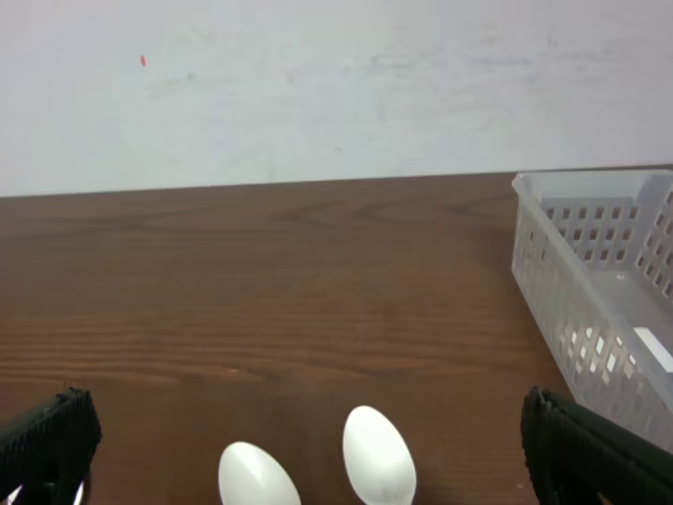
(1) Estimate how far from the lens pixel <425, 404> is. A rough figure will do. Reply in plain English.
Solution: The distance between the camera and pixel <425, 404> comes out to 30 cm.
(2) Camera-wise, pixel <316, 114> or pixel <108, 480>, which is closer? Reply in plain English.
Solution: From the camera's viewpoint, the closer of pixel <316, 114> and pixel <108, 480> is pixel <108, 480>.
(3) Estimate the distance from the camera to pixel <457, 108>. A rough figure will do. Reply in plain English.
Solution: The distance between the lens and pixel <457, 108> is 57 cm.
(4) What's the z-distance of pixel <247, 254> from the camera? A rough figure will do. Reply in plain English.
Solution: Pixel <247, 254> has a depth from the camera of 46 cm.
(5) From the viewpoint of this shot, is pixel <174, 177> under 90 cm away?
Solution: yes
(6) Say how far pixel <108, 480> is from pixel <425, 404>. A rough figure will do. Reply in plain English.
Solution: Taking depth into account, pixel <108, 480> and pixel <425, 404> are 20 cm apart.
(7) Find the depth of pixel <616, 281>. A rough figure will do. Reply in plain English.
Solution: Relative to the camera, pixel <616, 281> sits at a depth of 41 cm.
